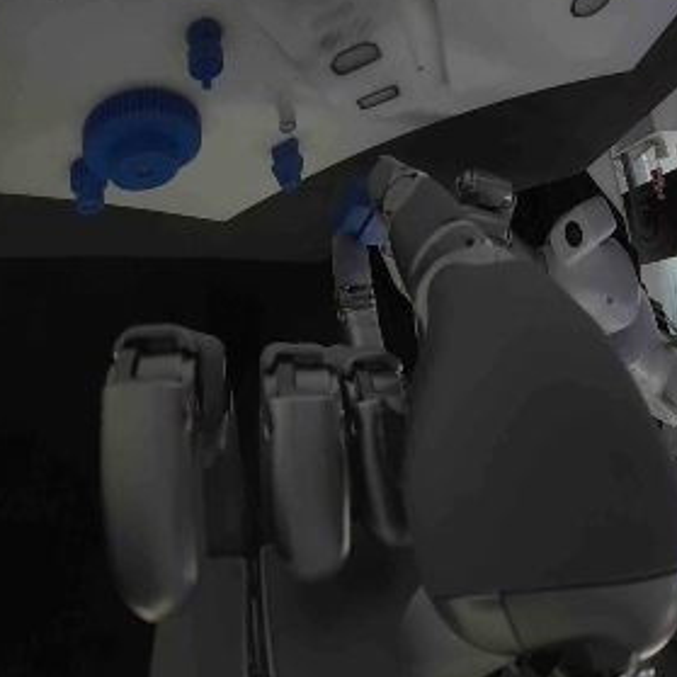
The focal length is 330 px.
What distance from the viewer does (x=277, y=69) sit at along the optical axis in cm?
14.1

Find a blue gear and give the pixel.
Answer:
[129,151]

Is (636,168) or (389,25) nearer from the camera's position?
(389,25)

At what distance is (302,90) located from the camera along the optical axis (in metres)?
0.162

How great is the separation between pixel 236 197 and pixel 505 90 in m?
0.237

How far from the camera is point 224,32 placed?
0.364ft

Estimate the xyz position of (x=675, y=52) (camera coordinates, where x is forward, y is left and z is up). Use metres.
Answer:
(0.119, -0.256, 0.188)

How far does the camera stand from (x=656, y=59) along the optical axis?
135 mm

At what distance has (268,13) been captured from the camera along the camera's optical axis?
0.328ft

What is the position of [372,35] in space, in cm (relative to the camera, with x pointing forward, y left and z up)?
(12.1, -0.9, 10.9)

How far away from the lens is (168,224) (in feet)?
0.960

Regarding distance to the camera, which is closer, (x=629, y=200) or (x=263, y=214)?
(x=263, y=214)

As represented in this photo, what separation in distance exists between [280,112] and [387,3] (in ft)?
0.262

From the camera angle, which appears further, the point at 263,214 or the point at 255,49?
the point at 263,214

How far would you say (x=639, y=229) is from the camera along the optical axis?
42.65 inches

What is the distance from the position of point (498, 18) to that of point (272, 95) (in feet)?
0.403

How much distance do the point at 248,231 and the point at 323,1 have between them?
1.009 feet

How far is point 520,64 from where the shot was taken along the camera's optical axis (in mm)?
152
